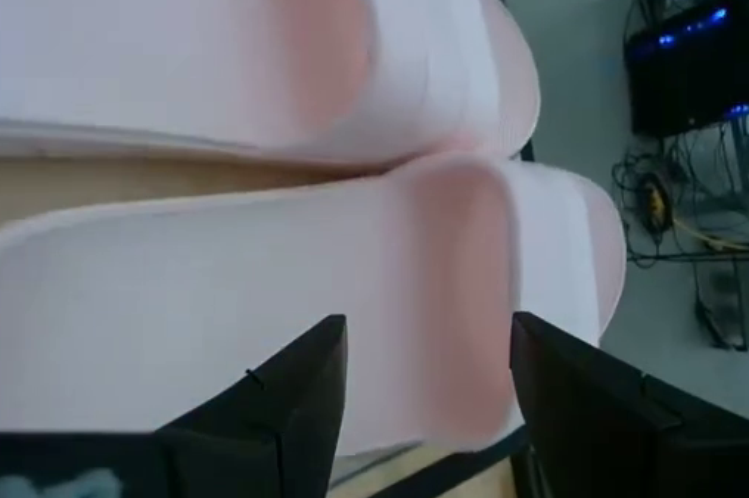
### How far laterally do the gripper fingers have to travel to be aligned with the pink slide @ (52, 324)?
left 9 cm

